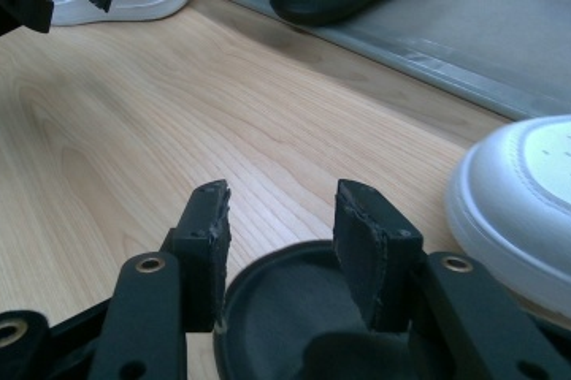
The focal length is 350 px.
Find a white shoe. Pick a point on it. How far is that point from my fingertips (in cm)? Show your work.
Where the fingertips would meet: at (281, 209), depth ≈ 11.2 cm
White shoe: at (517, 201), depth ≈ 14.3 cm
Ahead = object depth - fingertip depth = 14.3 - 11.2 = 3.1 cm
Right of the fingertips ≈ 10.1 cm
Down from the fingertips ≈ -0.1 cm
Total distance = √(ahead² + right² + down²) = √(3.1² + 10.1² + (-0.1)²) = 10.6 cm
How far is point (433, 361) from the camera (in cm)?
6.4
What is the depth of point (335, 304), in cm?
16.4
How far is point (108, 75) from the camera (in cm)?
36.7
